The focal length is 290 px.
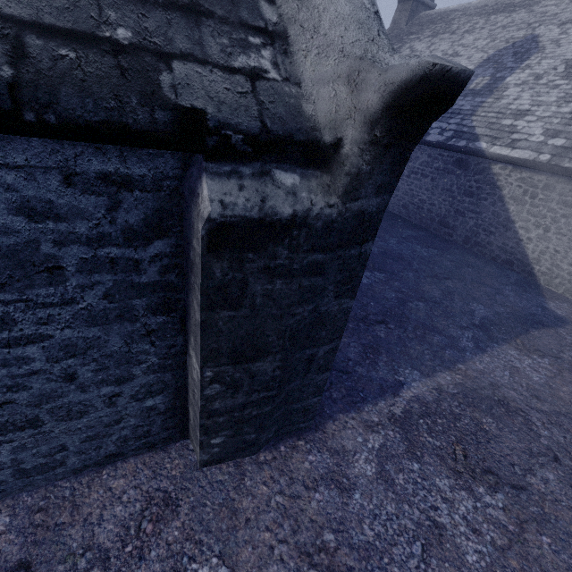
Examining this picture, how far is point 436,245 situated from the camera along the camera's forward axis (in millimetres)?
9523

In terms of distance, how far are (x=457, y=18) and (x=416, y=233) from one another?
514 inches

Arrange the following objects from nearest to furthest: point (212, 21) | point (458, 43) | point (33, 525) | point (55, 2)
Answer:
point (55, 2) → point (212, 21) → point (33, 525) → point (458, 43)

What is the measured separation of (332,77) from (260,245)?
1.01 meters

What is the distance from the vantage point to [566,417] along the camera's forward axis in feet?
13.1

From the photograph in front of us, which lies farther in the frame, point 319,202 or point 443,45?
point 443,45

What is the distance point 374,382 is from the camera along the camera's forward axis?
157 inches

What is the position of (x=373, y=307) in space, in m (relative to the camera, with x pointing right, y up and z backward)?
(1.71, -0.43, -5.60)

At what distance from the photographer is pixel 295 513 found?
99.5 inches

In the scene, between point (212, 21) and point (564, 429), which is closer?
point (212, 21)

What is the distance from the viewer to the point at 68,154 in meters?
1.36

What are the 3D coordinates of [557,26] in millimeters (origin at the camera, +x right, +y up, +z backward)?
(9870, 9447, -10406)

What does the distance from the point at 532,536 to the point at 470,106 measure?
40.7 feet

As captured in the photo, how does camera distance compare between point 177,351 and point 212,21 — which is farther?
point 177,351

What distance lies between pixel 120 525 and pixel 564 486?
4464 mm

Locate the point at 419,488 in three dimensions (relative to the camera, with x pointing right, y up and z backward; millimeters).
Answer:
(1343, -2035, -2875)

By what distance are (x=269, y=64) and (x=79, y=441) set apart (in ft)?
10.0

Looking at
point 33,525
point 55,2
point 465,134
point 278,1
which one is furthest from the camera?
point 465,134

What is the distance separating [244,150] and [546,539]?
13.9 feet

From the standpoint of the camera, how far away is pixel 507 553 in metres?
2.53

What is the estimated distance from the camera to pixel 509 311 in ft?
21.0

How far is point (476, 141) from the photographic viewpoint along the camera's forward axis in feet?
30.2

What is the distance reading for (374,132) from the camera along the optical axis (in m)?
1.51
